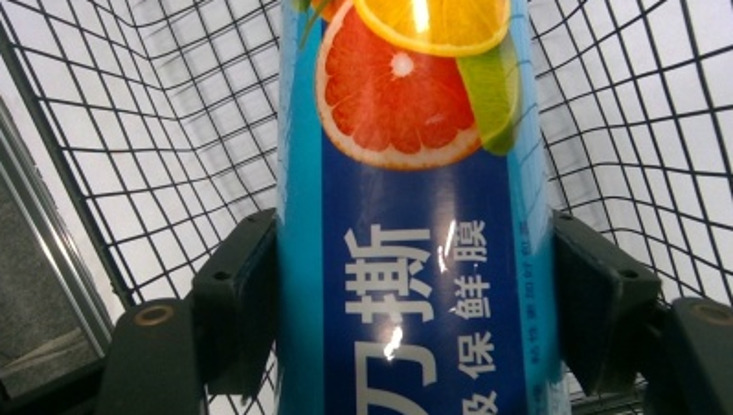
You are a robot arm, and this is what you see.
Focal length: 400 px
Query: From the spot at pixel <129, 215>, how far is the spot at pixel <112, 28>? (in cm) A rough figure will do. Reply in plain English.
Result: Roughly 8 centimetres.
Query: What's the camera depth reading for the spot at pixel <175, 46>? (in cm) A rough figure will do. Reply in plain English.
Result: 16 centimetres, roughly.
Query: What's the distance to the spot at pixel <155, 127> from the camera position? (in cm) A rough figure will do. Reply in plain English.
Result: Estimated at 17 centimetres.
Query: What's the spatial distance between the spot at pixel <155, 127> and the spot at pixel <175, 46>? (in cm) A rough figure will do. Reply in plain English.
Result: About 3 centimetres, straight-line.
Query: How far off is the spot at pixel <120, 129> from whoever took this picture? (in cm) A rough figure will do. Reply in plain English.
Result: The depth is 17 centimetres.
Query: Checking: how far is the spot at pixel <608, 70> from my camera right now? (in cm) A rough figure will do. Reply in plain English.
Result: The camera is 15 centimetres from the spot at pixel <608, 70>.
